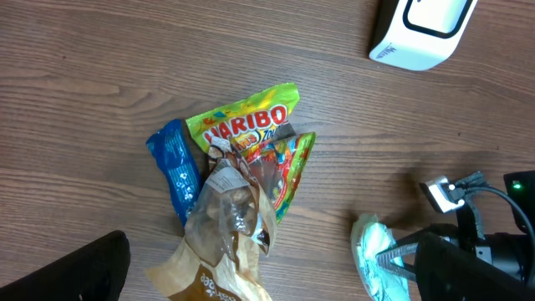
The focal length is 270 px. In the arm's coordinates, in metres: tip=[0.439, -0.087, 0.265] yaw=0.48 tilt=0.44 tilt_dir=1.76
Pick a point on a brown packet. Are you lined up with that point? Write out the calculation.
Brown packet: pixel (211, 271)
Spot straight below the gripper: (243, 177)
Error right in the image ≈ -0.033 m
Error up in the image ≈ -0.093 m
Image right, in the arm's axes = (cos(yaw), sin(yaw)) = (cos(0.48), sin(0.48)) = (0.887, 0.462)
Image up, in the arm's axes = (-sin(yaw), cos(yaw)) = (-0.462, 0.887)
Move = error right × image right + error up × image up = -0.033 × (0.887, 0.462) + (-0.093) × (-0.462, 0.887) = (0.014, -0.098) m
New position = tip + move = (0.439, -0.087) + (0.014, -0.098) = (0.453, -0.185) m
Length of the move = √(0.014² + (-0.098)²) = 0.099 m
Lined up (within 0.02 m)? 0.099 ≥ 0.02, so no
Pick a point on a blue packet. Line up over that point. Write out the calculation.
Blue packet: pixel (165, 142)
Spot straight below the gripper: (243, 177)
Error right in the image ≈ -0.086 m
Error up in the image ≈ 0.037 m
Image right, in the arm's axes = (cos(yaw), sin(yaw)) = (cos(0.48), sin(0.48)) = (0.887, 0.462)
Image up, in the arm's axes = (-sin(yaw), cos(yaw)) = (-0.462, 0.887)
Move = error right × image right + error up × image up = -0.086 × (0.887, 0.462) + 0.037 × (-0.462, 0.887) = (-0.093, -0.007) m
New position = tip + move = (0.439, -0.087) + (-0.093, -0.007) = (0.346, -0.094) m
Length of the move = √((-0.093)² + (-0.007)²) = 0.093 m
Lined up already (within 0.02 m)? 0.093 ≥ 0.02, so no
